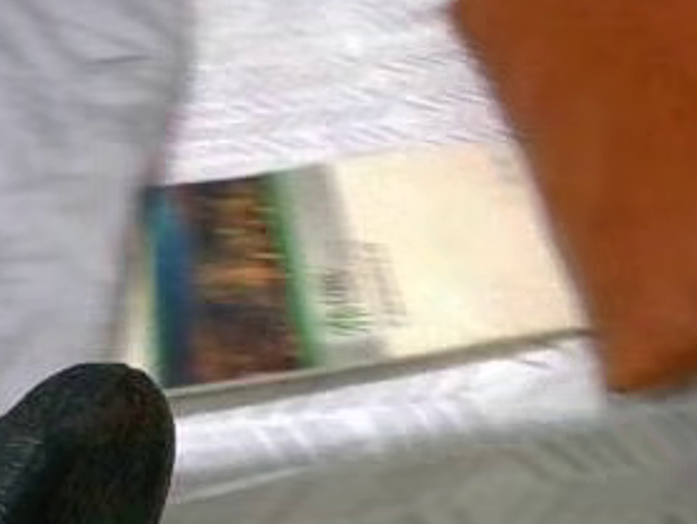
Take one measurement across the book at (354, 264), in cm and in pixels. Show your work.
Real size ~ 24.6 cm
Edge pixels: (128, 297), (547, 236)
Size in pixels = sqrt((547 - 128)**2 + (297 - 236)**2) = 423 px
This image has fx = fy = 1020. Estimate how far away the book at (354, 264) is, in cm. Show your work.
Distance from the camera = focal length * real size / size in pixels = 1020 * 24.6 / 423 = 59.3 cm
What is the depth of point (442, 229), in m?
0.620
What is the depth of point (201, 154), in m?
0.709
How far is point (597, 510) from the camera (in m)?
0.555
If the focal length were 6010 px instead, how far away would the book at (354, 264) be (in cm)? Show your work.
Distance from the camera = focal length * real size / size in pixels = 6010 * 24.6 / 423 = 349.5 cm
